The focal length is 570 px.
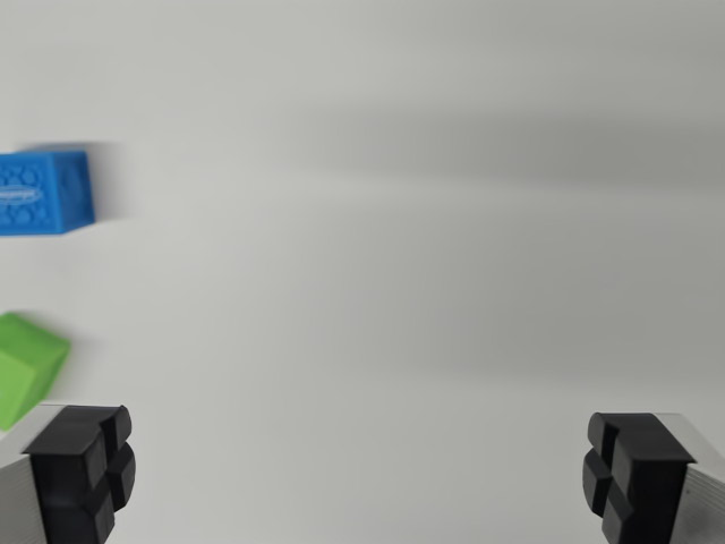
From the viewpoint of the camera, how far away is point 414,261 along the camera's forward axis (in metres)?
0.439

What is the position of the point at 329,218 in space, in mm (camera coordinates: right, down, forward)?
(-32, -42, 430)

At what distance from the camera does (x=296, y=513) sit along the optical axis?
48.2 cm

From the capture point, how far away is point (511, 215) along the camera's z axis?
43.4 cm

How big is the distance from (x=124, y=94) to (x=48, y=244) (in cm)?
12.5

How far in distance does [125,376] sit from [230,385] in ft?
0.267

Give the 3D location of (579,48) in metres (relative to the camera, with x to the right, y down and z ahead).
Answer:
(0.147, -0.160, 0.410)

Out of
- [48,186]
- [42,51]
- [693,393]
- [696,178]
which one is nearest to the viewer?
[48,186]

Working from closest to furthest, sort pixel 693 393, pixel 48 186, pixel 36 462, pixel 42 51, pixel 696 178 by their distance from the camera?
pixel 36 462
pixel 48 186
pixel 42 51
pixel 696 178
pixel 693 393

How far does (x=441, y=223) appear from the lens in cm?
43.3

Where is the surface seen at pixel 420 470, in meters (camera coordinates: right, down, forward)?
(0.041, 0.163, 0.477)

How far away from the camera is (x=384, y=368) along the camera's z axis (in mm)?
457

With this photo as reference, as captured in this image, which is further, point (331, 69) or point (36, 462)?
point (331, 69)

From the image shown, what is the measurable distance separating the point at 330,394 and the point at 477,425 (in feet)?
0.404

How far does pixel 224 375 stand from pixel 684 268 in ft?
1.207

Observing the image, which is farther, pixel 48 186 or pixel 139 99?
pixel 139 99

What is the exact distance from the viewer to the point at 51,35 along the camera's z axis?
396mm

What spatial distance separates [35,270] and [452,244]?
1.027 ft

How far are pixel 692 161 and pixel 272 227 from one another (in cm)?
31.7

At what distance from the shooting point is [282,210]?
428 millimetres

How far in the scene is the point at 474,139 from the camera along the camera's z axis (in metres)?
0.421

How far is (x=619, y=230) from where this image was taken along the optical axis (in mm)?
439
